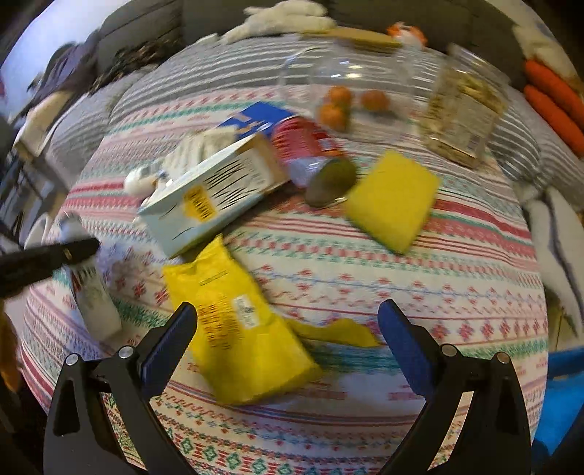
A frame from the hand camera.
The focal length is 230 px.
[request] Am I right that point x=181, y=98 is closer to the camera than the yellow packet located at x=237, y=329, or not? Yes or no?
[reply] no
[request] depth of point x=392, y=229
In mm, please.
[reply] 152 mm
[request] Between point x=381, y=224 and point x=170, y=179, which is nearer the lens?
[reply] point x=381, y=224
